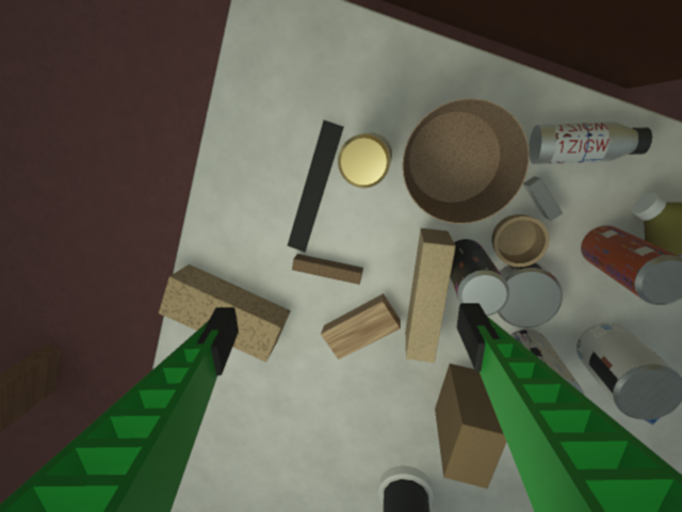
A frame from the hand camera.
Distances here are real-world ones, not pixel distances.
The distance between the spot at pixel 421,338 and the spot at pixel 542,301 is 6 inches.
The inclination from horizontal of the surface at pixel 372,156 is 0 deg.
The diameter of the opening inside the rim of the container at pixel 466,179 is 5 inches.
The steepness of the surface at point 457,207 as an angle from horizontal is 81 deg.
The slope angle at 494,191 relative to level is 83 deg.
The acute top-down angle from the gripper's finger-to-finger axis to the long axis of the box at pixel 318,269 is 11 deg.
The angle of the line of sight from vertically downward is 19 deg.
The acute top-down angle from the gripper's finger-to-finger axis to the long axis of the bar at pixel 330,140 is 71 deg.
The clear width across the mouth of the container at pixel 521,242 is 2 inches.
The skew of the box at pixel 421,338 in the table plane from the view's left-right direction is 85 deg.
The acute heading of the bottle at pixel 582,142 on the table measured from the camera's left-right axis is 2 deg.
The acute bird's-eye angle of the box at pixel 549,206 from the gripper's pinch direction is 54 deg.
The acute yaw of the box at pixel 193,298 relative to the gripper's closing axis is 25 deg.
